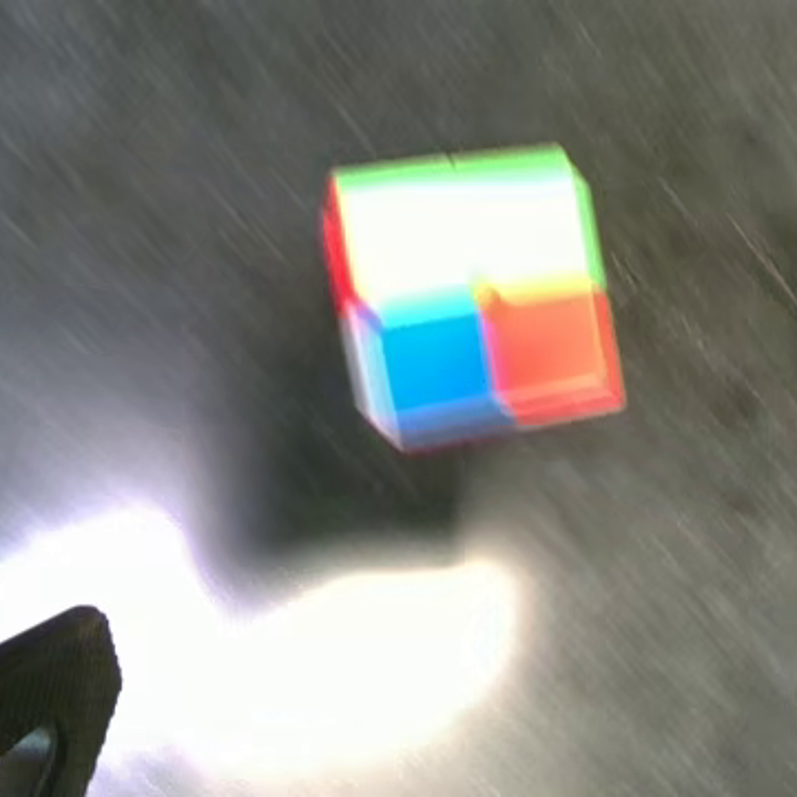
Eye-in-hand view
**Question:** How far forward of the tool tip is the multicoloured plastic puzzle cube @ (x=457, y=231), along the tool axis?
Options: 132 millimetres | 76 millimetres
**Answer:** 76 millimetres

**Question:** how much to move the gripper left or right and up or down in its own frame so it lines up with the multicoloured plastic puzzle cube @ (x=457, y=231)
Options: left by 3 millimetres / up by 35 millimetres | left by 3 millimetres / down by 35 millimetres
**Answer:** left by 3 millimetres / up by 35 millimetres

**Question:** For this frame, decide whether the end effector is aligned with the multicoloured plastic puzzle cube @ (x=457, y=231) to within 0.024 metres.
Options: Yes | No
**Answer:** No

